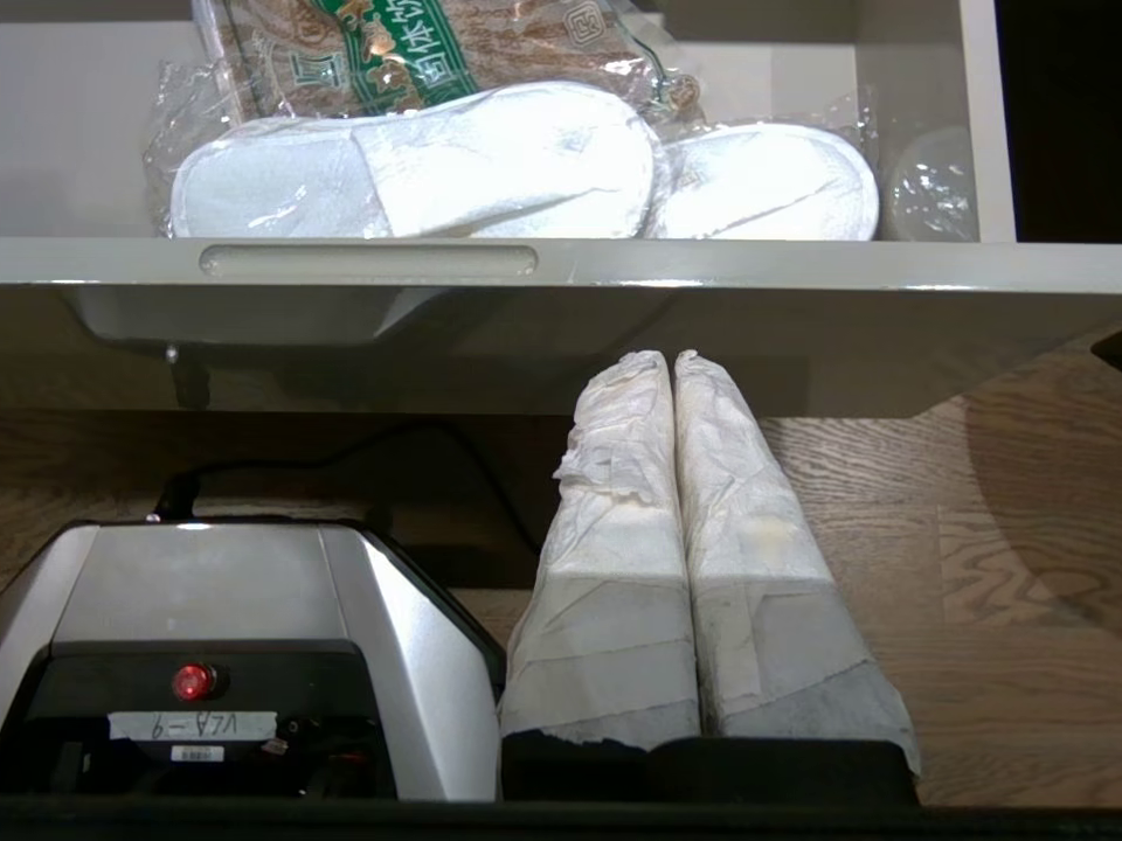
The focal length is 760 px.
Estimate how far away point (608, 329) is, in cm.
31.4
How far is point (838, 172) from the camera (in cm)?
44.6
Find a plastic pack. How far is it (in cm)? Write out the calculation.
Position in the image: (316, 56)
Edge pixels: (211, 59), (668, 62)
Apparent size = sqrt((668 - 211)^2 + (62 - 59)^2) = 457 px
Physical size ≈ 28.7 cm
Depth = focal length * physical size / apparent size = 760 * 28.7 / 457 = 47.7 cm
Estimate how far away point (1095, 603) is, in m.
0.790
